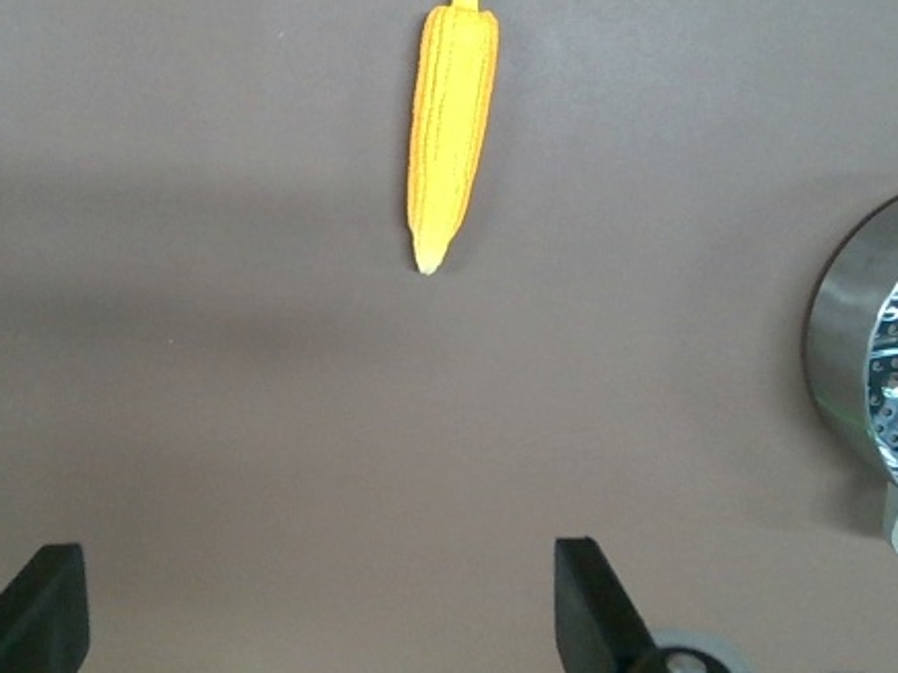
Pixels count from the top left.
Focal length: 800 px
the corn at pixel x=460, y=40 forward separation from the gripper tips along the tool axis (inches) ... 14.5
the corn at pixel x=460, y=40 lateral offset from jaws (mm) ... right: 68
